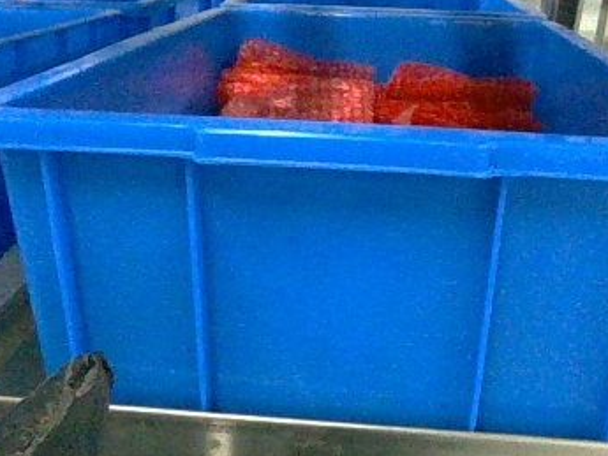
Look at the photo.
1. I'm trying to figure out how much farther back the spot at [207, 384] is than the spot at [529, 229]. Any idea?
(1) 23cm
(2) 11cm
(3) 5cm
3
2. I'm trying to figure out how much farther back the spot at [96, 60] is than the spot at [263, 143]. Any idea?
(1) 8cm
(2) 25cm
(3) 14cm
3
3. Let me know the depth of the spot at [249, 363].
(1) 77cm
(2) 36cm
2
4. Would you say the spot at [355, 425] lies more than 60cm from where the camera is?
(1) No
(2) Yes
1
5. how far apart the spot at [524, 405] and the spot at [263, 143]
(1) 9cm
(2) 18cm
2
6. What is the distance between the camera and the spot at [524, 405]?
(1) 17cm
(2) 24cm
(3) 12cm
(4) 35cm
4
7. How far apart are the spot at [96, 60] and the spot at [207, 384] in real space, point to point?
(1) 21cm
(2) 11cm
1
